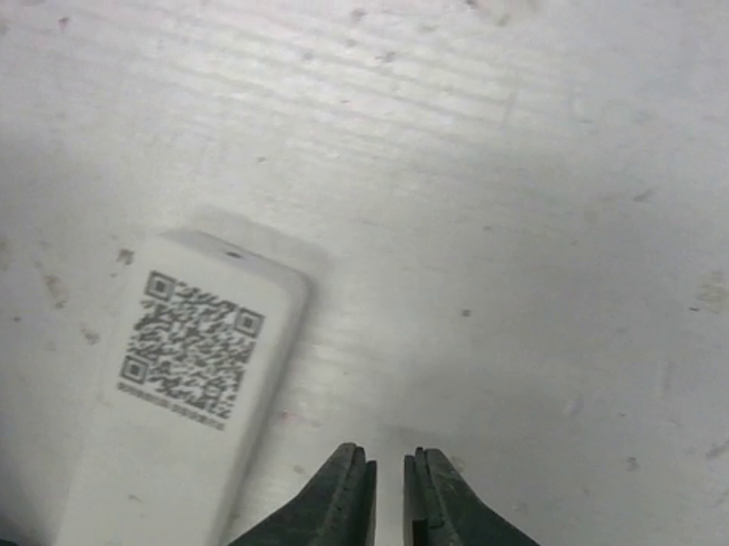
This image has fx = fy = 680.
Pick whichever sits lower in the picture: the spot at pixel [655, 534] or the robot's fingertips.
The spot at pixel [655, 534] is lower in the picture.
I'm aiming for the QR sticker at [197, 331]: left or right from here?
Pretty sure it's left.
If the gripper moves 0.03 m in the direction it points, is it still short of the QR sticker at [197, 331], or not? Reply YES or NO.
NO.
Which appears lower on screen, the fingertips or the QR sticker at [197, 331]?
The fingertips are lower in the shot.
